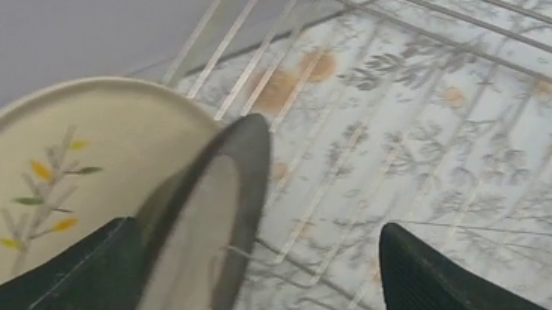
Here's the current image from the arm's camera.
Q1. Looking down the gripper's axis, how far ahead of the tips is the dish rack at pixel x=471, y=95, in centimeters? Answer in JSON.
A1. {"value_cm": 22.6}

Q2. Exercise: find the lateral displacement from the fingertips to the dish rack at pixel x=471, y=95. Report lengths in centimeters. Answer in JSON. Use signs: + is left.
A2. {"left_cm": -15.2}

